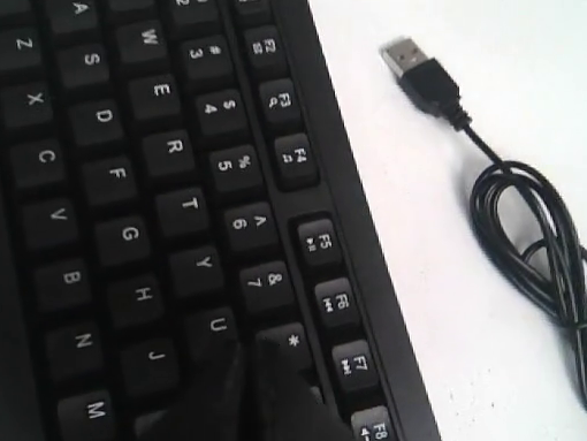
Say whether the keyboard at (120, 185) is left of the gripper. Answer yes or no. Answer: yes
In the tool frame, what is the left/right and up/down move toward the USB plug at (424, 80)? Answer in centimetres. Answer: Aligning the claw with the USB plug at (424, 80) in the gripper frame takes 7 cm to the right and 6 cm up.
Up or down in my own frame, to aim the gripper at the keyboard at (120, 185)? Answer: For pointing at the keyboard at (120, 185), the required vertical shift in gripper coordinates is up.
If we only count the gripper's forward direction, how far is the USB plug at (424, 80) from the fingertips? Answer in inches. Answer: Roughly 4 in ahead of the tips.
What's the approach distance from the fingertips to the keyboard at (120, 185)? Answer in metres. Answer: About 0.07 m.
